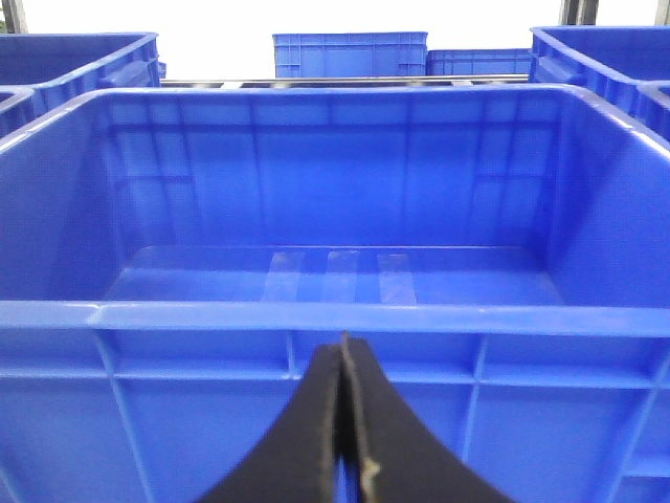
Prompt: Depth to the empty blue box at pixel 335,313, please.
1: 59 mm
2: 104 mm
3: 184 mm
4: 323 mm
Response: 3

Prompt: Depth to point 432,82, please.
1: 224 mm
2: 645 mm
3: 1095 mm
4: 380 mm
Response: 3

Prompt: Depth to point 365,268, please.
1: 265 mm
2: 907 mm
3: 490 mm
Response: 3

